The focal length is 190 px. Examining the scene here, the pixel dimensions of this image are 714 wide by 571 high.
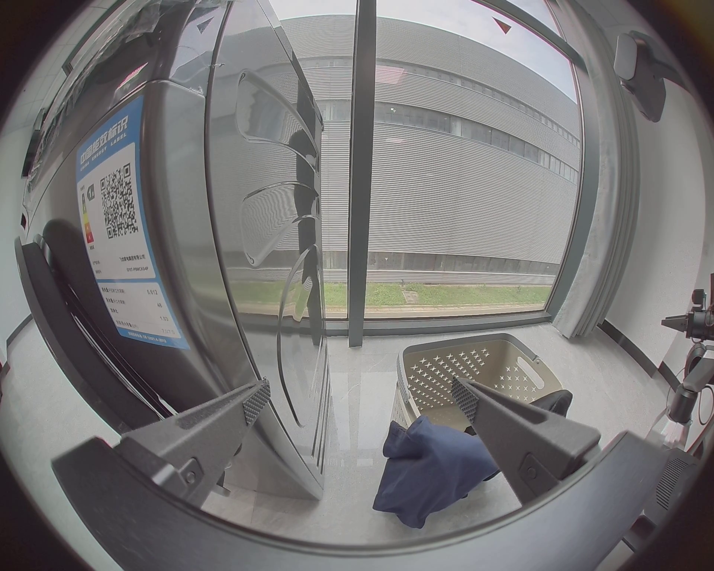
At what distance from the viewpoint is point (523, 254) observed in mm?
918

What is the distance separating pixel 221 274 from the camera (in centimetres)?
8.6

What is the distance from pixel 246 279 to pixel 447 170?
918mm

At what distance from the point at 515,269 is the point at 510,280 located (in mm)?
78

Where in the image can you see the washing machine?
(112, 222)

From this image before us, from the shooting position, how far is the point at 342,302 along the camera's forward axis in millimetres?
955

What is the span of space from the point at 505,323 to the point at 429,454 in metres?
1.167

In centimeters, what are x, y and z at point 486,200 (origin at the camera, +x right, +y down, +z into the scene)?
(62.9, -40.9, 78.4)

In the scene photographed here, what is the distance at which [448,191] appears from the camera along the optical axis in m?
0.765

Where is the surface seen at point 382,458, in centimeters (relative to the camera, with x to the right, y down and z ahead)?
(7.8, 51.8, 45.3)

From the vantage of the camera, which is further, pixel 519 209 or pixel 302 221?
pixel 519 209

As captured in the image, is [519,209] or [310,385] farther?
[519,209]

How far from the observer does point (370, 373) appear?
76.5 centimetres

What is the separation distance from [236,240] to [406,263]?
2.867ft

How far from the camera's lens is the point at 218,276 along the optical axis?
0.084 meters

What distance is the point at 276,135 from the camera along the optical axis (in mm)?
132

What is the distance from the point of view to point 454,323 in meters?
1.006

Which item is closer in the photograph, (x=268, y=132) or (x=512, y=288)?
(x=268, y=132)
